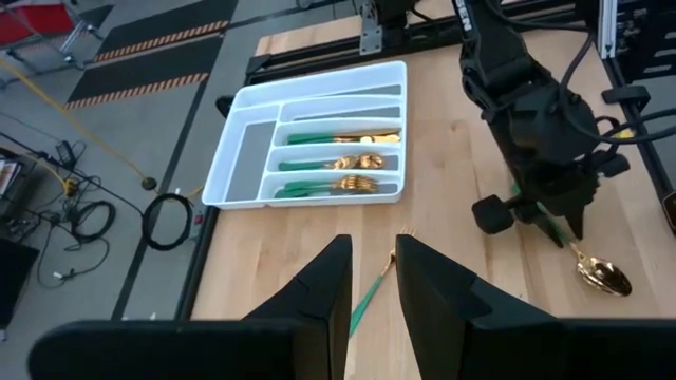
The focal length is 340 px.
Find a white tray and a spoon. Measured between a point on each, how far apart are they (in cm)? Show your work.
White tray: pixel (351, 99), depth: about 70.1 cm
Spoon: pixel (602, 274), depth: about 42.7 cm
Offset in the image plane: about 42.7 cm
Depth offset = 70.1 - 42.7 = 27.4 cm
Total distance = sqrt(offset in the image plane^2 + depth offset^2) = sqrt(42.7^2 + 27.4^2) = 50.7 cm
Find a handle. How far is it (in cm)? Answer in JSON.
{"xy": [287, 167], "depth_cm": 67.7}
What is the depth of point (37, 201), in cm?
234.9
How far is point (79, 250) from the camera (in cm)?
199.7
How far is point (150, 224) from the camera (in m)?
1.750
